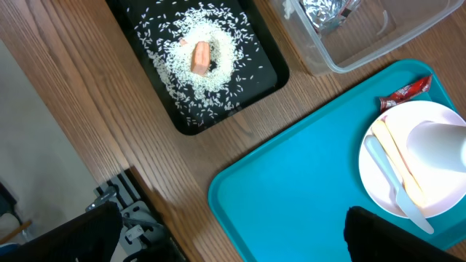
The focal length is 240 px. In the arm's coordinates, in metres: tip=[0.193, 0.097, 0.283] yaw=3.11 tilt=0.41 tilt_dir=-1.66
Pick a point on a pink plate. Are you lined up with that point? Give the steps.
Pink plate: pixel (442, 183)
Going straight down, the gripper lands at: (228, 144)
Offset right in the picture: about 0.346 m
Offset up in the picture: about -0.058 m
Picture right, in the arm's axes = (cos(yaw), sin(yaw)) = (cos(3.11), sin(3.11)) = (-1.000, 0.032)
Picture up, in the arm's axes = (-sin(yaw), cos(yaw)) = (-0.032, -1.000)
Move = offset right * picture right + offset up * picture up = 0.346 * (-1.000, 0.032) + (-0.058) * (-0.032, -1.000) = (-0.344, 0.069) m
Goal = tip + move = (0.193, 0.097) + (-0.344, 0.069) = (-0.151, 0.166) m
Distance to move = sqrt((-0.344)^2 + 0.069^2) = 0.351 m
Lined up (within 0.02 m)? 0.351 >= 0.02, so no
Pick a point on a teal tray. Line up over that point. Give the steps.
Teal tray: pixel (284, 195)
Going straight down, the gripper lands at: (228, 144)
Offset right in the picture: about 0.093 m
Offset up in the picture: about -0.083 m
Picture right, in the arm's axes = (cos(yaw), sin(yaw)) = (cos(3.11), sin(3.11)) = (-1.000, 0.032)
Picture up, in the arm's axes = (-sin(yaw), cos(yaw)) = (-0.032, -1.000)
Move = offset right * picture right + offset up * picture up = 0.093 * (-1.000, 0.032) + (-0.083) * (-0.032, -1.000) = (-0.090, 0.086) m
Goal = tip + move = (0.193, 0.097) + (-0.090, 0.086) = (0.103, 0.183) m
Distance to move = sqrt((-0.090)^2 + 0.086^2) = 0.124 m
Lined up before the move (within 0.02 m)? 0.124 >= 0.02, so no
